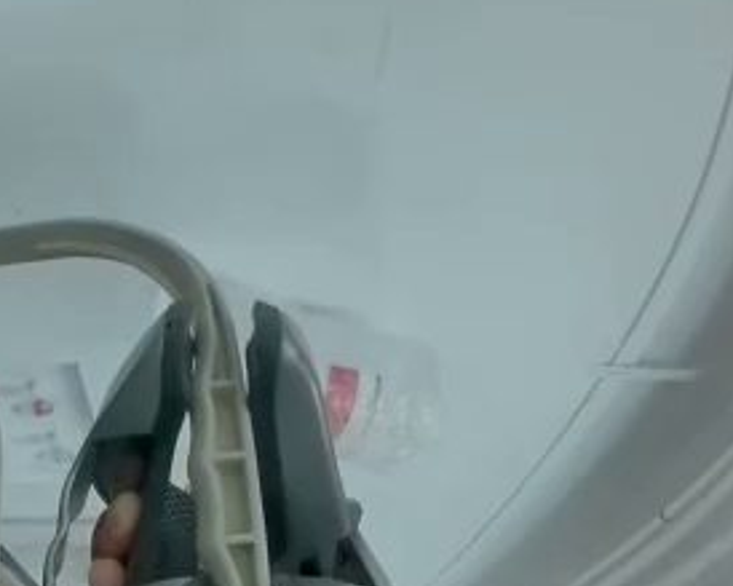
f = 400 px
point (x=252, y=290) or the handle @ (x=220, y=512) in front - the handle @ (x=220, y=512)
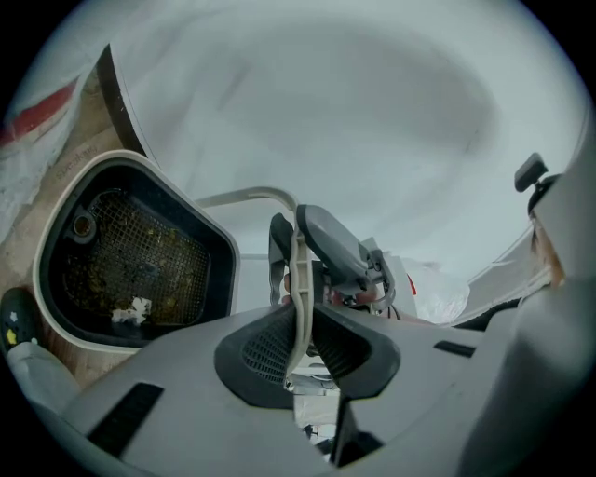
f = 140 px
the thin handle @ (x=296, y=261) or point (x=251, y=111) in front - the thin handle @ (x=296, y=261)
